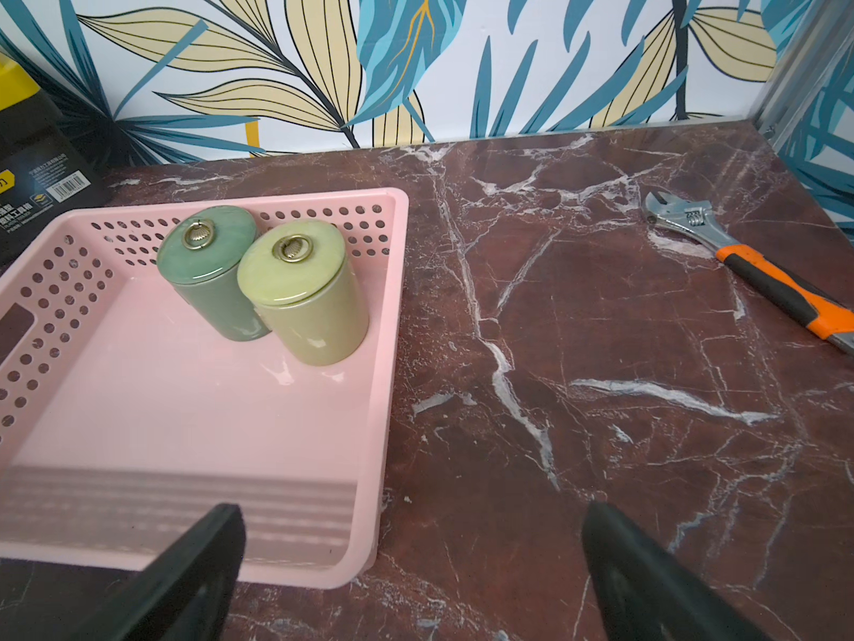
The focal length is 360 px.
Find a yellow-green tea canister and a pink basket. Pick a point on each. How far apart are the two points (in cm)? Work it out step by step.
Yellow-green tea canister: at (297, 279), depth ≈ 24.1 cm
Pink basket: at (94, 419), depth ≈ 30.8 cm
Gap in the image plane ≈ 22.2 cm
Depth gap = 30.8 - 24.1 = 6.7 cm
Total distance = √(gap in the image plane² + depth gap²) = √(22.2² + 6.7²) = 23.2 cm
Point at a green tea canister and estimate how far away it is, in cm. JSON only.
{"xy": [204, 245], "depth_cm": 27.1}
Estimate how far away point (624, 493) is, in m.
0.231
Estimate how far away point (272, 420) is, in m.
0.287
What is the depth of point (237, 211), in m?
0.299
